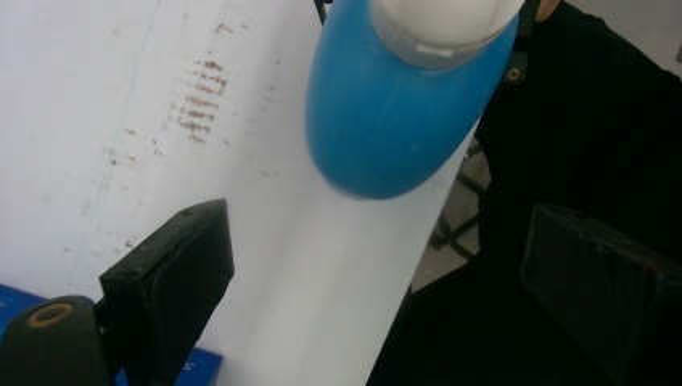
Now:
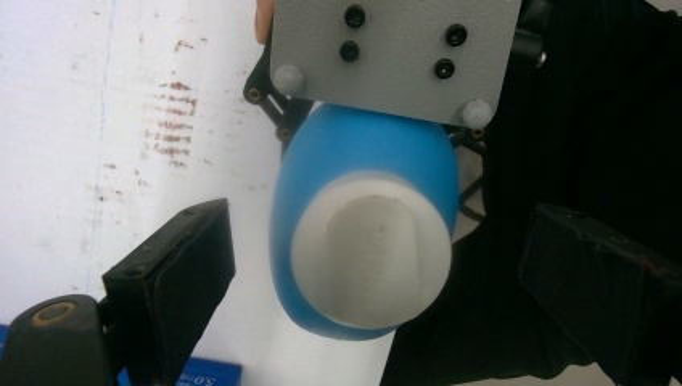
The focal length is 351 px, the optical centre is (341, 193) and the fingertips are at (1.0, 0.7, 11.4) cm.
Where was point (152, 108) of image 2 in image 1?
[182, 82]
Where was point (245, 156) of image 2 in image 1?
[264, 142]
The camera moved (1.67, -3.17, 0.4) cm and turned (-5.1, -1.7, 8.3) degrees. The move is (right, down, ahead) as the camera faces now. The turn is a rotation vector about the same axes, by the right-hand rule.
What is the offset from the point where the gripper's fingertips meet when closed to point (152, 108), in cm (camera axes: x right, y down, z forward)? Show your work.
In image 1: (182, 82)
Lens distortion: small
Corrected for the turn = (182, 82) rotated by (5.1, 1.7, -8.3) degrees = (173, 73)
Disparity in y = 73 - 108 = -35 px
Pixels from centre = 73 - 193 = -120 px
Depth = (focal length * move down - pixels from centre * move ahead) / disparity = (351 * (-3.17) - (-120) * 0.4) / (-35) = (-1112.67 - (-48)) / (-35) = -1064.67 / (-35) = 30.4 cm
Right of the camera: about -16.6 cm
Down from the camera: about -7.4 cm
Offset = (right, down, depth) - fingertips = (-16.6, -7.4, 30.4) - (1.0, 0.7, 11.4) = (-17.6, -8.1, 19.0) cm
If I closed now, would that point be between the fingertips? no
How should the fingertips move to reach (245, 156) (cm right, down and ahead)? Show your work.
In image 1: (264, 142)
Lens distortion: small
Corrected for the turn = (264, 142) rotated by (5.1, 1.7, -8.3) degrees = (265, 121)
Disparity in y = 121 - 156 = -35 px
Pixels from centre = 121 - 193 = -72 px
Depth = (focal length * move down - pixels from centre * move ahead) / disparity = (351 * (-3.17) - (-72) * 0.4) / (-35) = (-1112.67 - (-28.8)) / (-35) = -1083.87 / (-35) = 31.0 cm
Right of the camera = (x - centre x) * depth / focal length = (245 - 341) * 31.0 / 351 = -8.5 cm
Down from the camera = (y - centre y) * depth / focal length = (156 - 193) * 31.0 / 351 = -3.3 cm
Offset = (right, down, depth) - fingertips = (-8.5, -3.3, 31.0) - (1.0, 0.7, 11.4) = (-9.5, -4.0, 19.6) cm
If I closed now, would that point be between the fingertips? no
